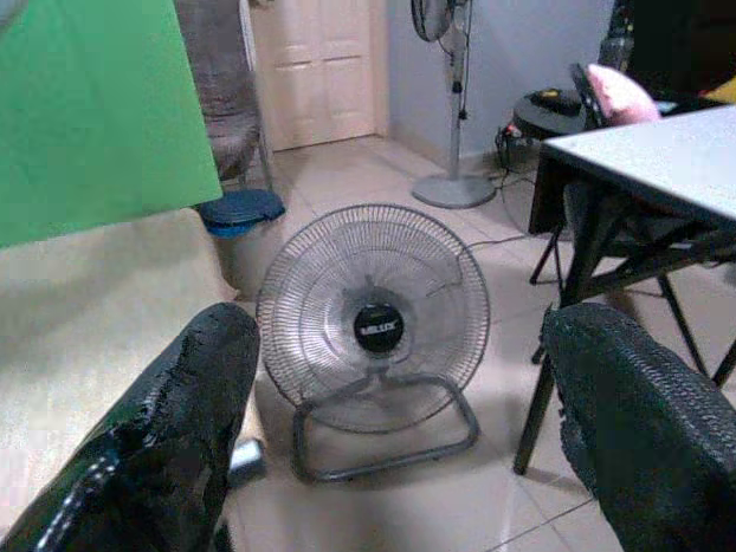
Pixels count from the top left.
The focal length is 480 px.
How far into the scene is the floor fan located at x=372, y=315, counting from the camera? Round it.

0.84 meters

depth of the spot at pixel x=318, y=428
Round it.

1.08 meters

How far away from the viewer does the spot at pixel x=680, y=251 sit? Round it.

0.78 meters

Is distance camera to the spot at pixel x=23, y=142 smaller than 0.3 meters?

no

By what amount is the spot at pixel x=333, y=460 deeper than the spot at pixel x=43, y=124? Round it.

0.59 meters

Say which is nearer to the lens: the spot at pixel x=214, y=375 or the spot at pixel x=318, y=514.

the spot at pixel x=214, y=375

